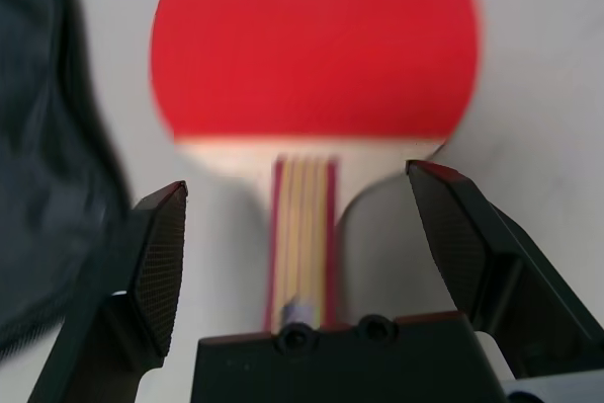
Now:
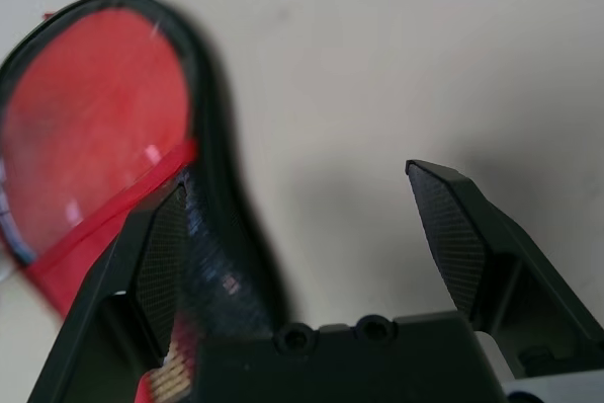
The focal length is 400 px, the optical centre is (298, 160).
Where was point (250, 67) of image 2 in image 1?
out of view
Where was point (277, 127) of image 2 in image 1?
[133, 32]
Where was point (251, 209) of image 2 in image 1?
[93, 113]
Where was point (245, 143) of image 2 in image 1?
[95, 45]
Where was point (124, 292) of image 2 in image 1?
on the gripper
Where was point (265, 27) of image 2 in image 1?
out of view
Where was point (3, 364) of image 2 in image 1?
out of view
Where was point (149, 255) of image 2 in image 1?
on the gripper
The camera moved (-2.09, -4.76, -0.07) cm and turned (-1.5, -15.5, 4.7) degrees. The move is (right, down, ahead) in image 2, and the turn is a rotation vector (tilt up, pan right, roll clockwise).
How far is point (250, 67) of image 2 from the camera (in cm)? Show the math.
In image 1: out of view, so can't triangulate
Depth ~ 22.9 cm
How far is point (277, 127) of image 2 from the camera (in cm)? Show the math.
In image 1: (133, 32)
Lens distortion: small
Corrected for the turn = (133, 32) rotated by (1.5, 15.5, -4.7) degrees = (239, 39)
Shift in y = 39 - 127 = -88 px
Pixels from centre = 39 - 160 = -121 px
Depth = (focal length * move down - pixels from centre * move ahead) / shift = (400 * (-4.76) - (-121) * (-0.07)) / (-88) = (-1904 - 8.47) / (-88) = -1912.47 / (-88) = 21.7 cm
